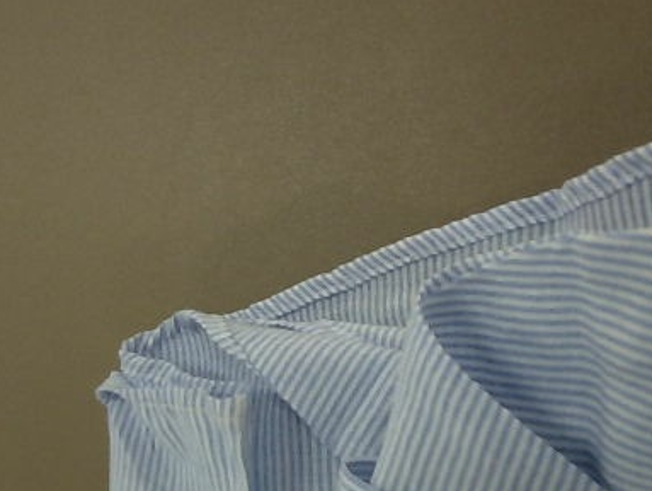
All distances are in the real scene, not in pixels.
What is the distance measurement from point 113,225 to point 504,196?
0.139m

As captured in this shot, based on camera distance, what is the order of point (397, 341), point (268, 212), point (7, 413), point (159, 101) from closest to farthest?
point (397, 341)
point (268, 212)
point (159, 101)
point (7, 413)

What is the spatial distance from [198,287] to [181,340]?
0.025 meters

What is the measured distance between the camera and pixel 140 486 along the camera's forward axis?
0.217 m

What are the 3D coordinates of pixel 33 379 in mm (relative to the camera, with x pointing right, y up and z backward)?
(-109, -50, -290)

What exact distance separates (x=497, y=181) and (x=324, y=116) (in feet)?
0.189

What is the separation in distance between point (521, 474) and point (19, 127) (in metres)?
0.233

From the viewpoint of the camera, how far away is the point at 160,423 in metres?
0.211

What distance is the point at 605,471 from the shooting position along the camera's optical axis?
0.155 m

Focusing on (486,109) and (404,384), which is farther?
(486,109)

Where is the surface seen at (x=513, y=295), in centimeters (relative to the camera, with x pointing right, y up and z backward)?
(4.0, -1.1, -16.8)

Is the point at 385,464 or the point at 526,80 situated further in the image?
the point at 526,80

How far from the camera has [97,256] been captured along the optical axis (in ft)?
0.913

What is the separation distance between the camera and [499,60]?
21.1 centimetres

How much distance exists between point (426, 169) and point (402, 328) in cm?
4.4

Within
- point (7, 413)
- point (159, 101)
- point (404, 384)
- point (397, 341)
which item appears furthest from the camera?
point (7, 413)

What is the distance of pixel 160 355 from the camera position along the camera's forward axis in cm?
23.6

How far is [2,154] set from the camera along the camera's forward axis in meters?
0.308

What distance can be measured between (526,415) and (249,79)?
0.139 metres

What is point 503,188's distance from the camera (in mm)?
207

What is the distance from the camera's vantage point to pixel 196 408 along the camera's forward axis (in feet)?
0.661

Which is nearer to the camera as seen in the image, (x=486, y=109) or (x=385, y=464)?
(x=385, y=464)

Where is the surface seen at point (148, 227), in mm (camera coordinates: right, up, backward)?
(-60, 6, -267)
